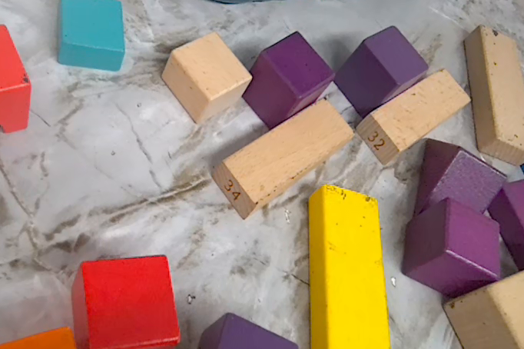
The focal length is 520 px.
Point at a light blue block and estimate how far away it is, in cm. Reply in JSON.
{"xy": [91, 18], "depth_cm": 23.0}
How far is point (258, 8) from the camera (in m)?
0.289
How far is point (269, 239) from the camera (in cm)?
22.8
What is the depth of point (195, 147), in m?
0.236
